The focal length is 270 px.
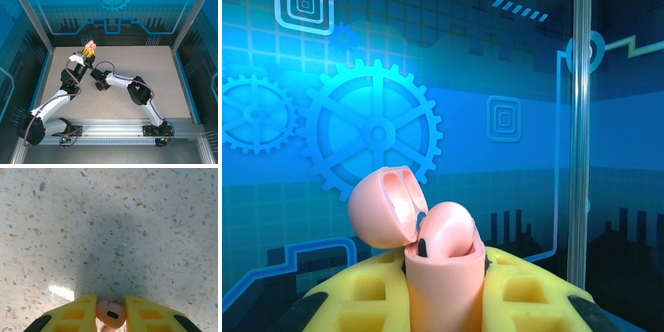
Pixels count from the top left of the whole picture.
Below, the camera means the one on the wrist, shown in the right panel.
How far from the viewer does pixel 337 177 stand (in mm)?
501

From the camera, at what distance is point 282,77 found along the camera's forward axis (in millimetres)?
450

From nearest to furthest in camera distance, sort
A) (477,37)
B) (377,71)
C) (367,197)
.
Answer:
(367,197) < (377,71) < (477,37)

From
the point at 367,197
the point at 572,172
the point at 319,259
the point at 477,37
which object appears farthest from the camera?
the point at 572,172

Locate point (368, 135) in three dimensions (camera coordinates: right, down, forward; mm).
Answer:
(-145, -59, 527)

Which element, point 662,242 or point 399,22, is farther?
point 662,242

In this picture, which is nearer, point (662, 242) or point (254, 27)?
point (254, 27)

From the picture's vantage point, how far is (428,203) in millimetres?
596

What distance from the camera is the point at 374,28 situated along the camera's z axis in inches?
20.55

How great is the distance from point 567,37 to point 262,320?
38.94 inches

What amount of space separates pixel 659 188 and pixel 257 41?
2.927 feet

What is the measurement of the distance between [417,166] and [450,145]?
0.311 ft

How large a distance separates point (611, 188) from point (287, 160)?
0.80 metres

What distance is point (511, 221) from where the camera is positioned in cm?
71.7

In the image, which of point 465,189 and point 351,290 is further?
point 465,189

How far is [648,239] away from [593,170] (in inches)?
8.73

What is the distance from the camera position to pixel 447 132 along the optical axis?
0.61 meters

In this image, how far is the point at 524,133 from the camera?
72.8 centimetres

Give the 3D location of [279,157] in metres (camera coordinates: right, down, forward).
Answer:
(-0.278, -0.013, 0.453)

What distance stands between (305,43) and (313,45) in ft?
0.04

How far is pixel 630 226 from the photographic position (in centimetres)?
70.6

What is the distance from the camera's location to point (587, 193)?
800 mm

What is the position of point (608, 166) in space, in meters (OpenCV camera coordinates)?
(0.465, 0.002, 0.750)
